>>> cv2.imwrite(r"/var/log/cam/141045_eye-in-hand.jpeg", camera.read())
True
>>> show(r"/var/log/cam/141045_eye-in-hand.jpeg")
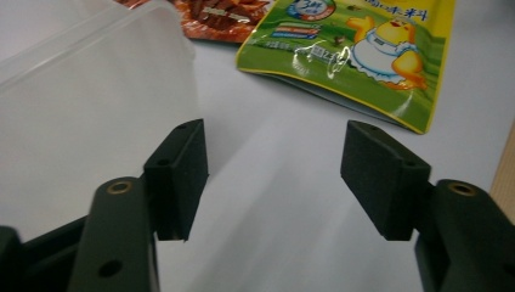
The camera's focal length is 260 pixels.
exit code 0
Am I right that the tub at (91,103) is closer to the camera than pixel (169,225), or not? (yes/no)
no
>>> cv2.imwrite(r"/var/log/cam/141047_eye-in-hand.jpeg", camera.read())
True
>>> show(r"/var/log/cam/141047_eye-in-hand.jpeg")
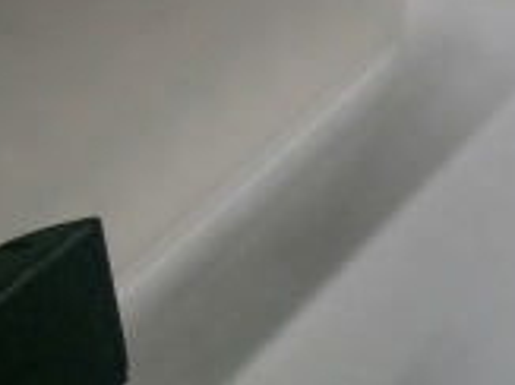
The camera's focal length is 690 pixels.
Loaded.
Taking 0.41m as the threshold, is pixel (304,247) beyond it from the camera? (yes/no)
no
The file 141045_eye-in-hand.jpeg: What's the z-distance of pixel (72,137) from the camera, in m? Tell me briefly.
Approximately 0.108m.
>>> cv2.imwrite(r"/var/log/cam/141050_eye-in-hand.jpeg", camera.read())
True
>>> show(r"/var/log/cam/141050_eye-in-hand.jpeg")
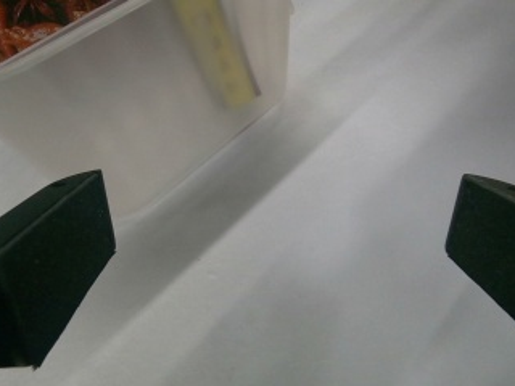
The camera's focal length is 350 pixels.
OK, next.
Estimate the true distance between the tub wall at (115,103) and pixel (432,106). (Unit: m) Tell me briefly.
About 0.161m apart.
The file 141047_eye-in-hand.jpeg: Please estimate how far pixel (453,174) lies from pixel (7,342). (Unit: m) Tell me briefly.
Approximately 0.117m.
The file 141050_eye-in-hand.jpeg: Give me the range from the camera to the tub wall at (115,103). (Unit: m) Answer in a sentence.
The tub wall at (115,103) sits about 0.123m away.
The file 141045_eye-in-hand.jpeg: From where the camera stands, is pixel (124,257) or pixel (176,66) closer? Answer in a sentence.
Pixel (124,257) is the nearer one.
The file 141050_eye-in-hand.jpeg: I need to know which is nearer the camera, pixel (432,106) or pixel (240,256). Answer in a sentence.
Pixel (240,256) is closer to the camera.
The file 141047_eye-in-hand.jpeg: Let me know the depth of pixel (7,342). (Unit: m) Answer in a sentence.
Pixel (7,342) sits about 0.074m away.
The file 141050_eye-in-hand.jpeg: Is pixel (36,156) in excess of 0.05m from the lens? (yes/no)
yes
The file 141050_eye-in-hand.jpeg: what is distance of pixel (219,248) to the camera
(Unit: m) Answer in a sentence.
The camera is 0.159m from pixel (219,248).
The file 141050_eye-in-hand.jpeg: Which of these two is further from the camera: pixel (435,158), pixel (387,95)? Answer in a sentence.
I'd go with pixel (387,95).
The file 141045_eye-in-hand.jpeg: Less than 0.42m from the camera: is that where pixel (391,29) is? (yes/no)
yes
